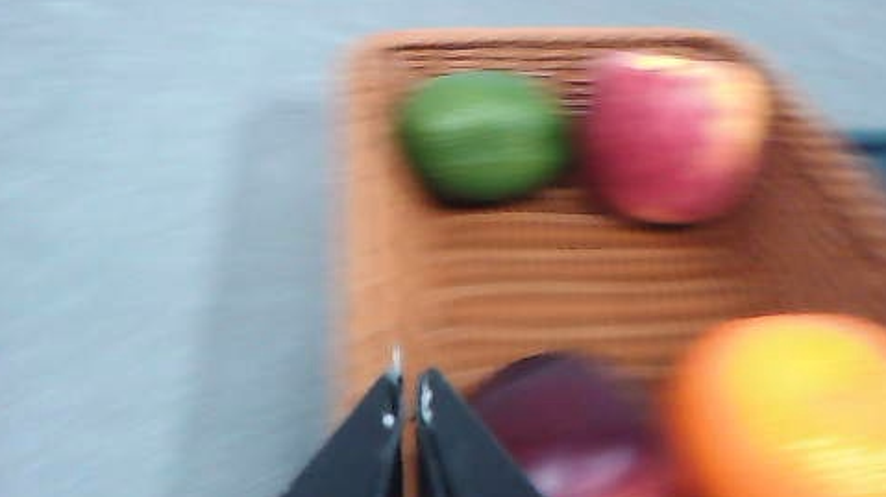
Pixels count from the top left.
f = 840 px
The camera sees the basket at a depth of 340 millimeters.
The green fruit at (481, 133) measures 69 millimeters across.
